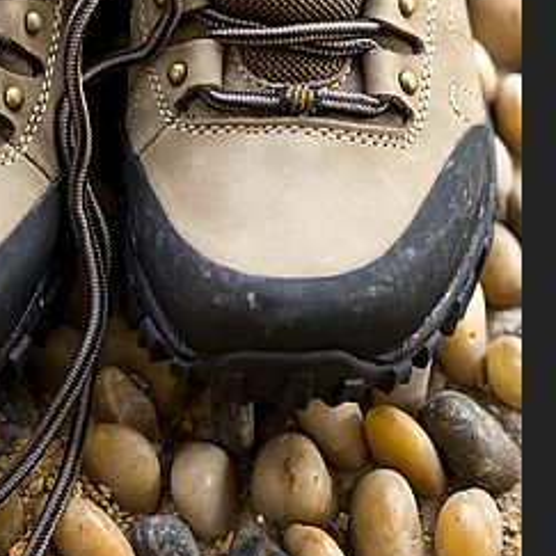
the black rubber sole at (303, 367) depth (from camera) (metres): 0.702
